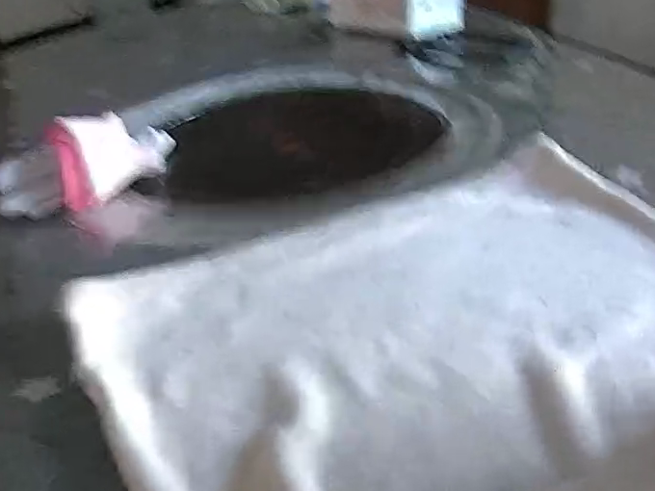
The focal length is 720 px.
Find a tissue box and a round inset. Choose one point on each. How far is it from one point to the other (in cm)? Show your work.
Tissue box: at (403, 7), depth ≈ 66.0 cm
Round inset: at (296, 142), depth ≈ 48.2 cm
Difference across the image ≈ 21.0 cm
Depth difference = 66.0 − 48.2 = 17.8 cm
Total distance = √(difference across the image² + depth difference²) = √(21.0² + 17.8²) = 27.5 cm
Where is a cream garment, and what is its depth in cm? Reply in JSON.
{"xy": [520, 342], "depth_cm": 28.5}
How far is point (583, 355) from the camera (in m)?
0.278
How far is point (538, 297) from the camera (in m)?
0.310
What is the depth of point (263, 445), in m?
0.240
